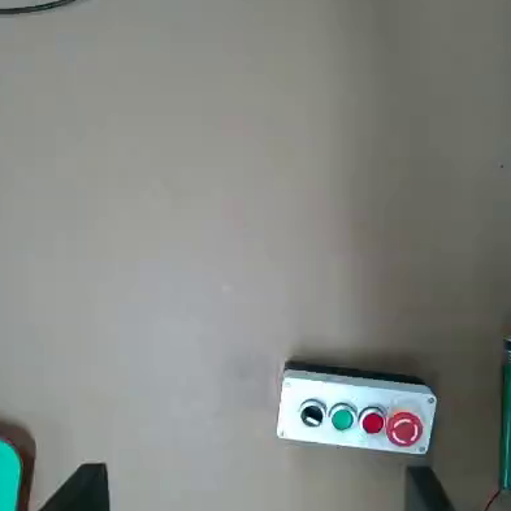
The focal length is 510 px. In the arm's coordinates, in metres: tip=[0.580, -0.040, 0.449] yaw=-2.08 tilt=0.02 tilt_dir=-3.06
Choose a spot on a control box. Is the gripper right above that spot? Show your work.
Control box: at (329, 406)
Spot straight below the gripper: (281, 298)
Gap right in the image ≈ 0.053 m
Gap up in the image ≈ -0.113 m
Image right, in the arm's axes = (cos(yaw), sin(yaw)) = (cos(-2.08), sin(-2.08)) = (-0.487, -0.873)
Image up, in the arm's axes = (-sin(yaw), cos(yaw)) = (0.873, -0.487)
Move = gap right × image right + gap up × image up = 0.053 × (-0.487, -0.873) + (-0.113) × (0.873, -0.487) = (-0.124, 0.009) m
Target = tip + move = (0.580, -0.040) + (-0.124, 0.009) = (0.456, -0.031) m
Length of the move = √((-0.124)² + 0.009²) = 0.124 m
Lined up (within 0.02 m)? 0.124 ≥ 0.02, so no
